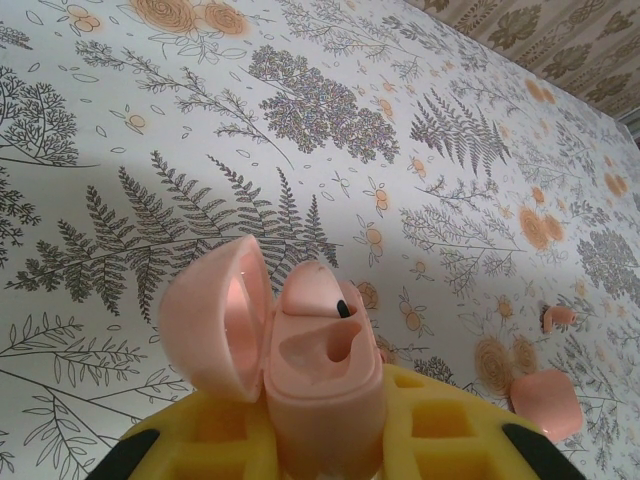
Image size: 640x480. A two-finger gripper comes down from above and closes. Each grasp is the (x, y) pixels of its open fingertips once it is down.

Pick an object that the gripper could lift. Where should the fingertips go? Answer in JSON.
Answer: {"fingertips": [[538, 307], [569, 330]]}

